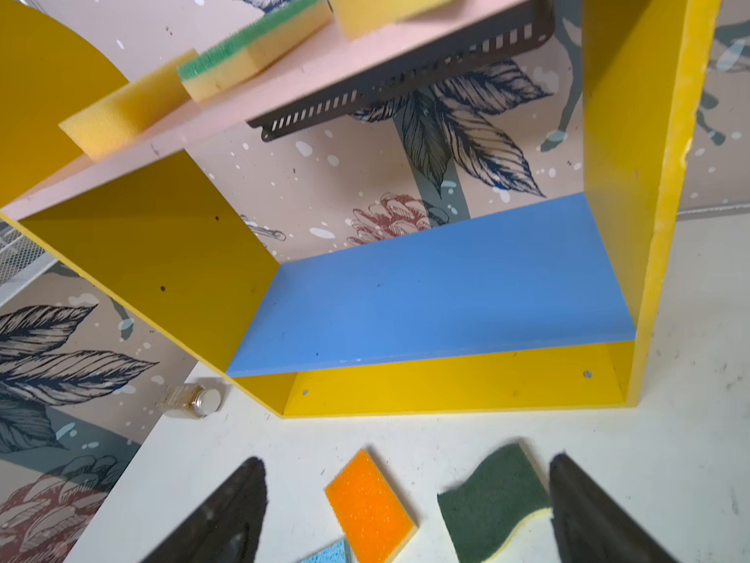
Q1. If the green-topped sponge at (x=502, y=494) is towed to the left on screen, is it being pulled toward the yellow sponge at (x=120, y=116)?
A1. yes

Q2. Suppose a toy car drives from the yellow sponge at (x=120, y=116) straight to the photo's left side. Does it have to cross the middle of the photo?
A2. no

